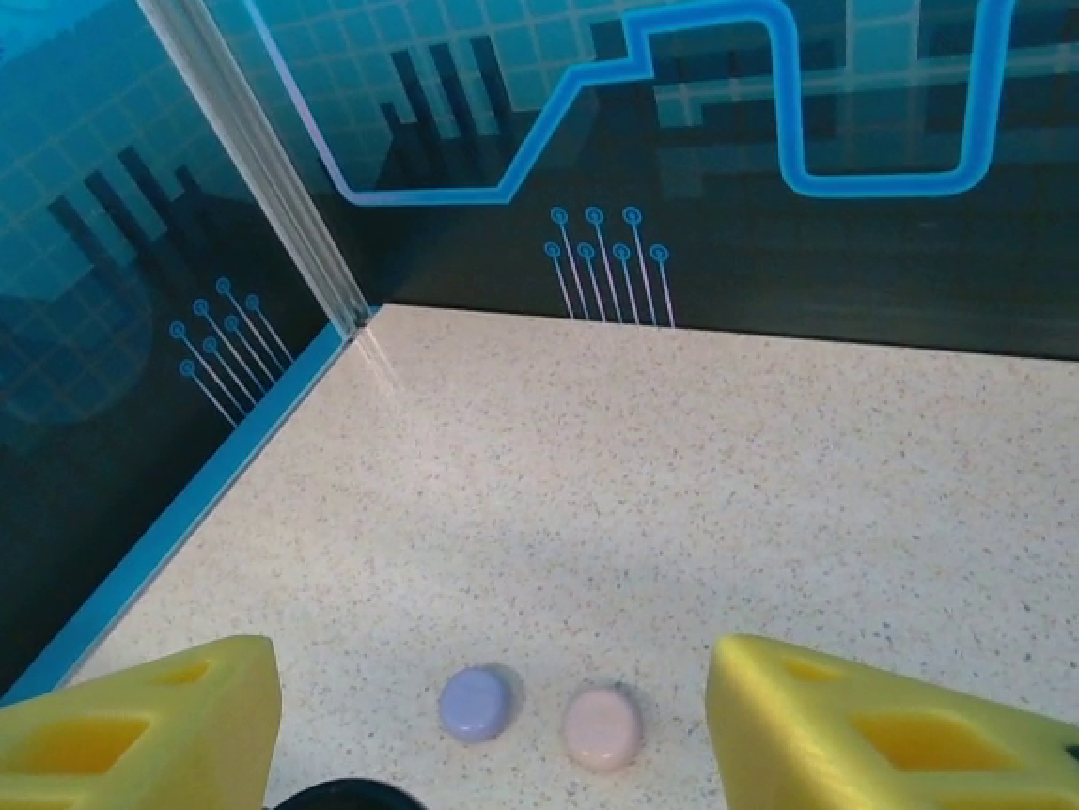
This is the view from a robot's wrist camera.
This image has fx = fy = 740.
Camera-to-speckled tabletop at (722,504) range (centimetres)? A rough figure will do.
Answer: 56 cm
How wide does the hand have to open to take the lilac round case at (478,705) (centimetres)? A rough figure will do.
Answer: 5 cm
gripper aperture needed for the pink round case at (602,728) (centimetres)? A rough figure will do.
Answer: 5 cm
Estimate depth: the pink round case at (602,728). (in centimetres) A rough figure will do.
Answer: 45 cm
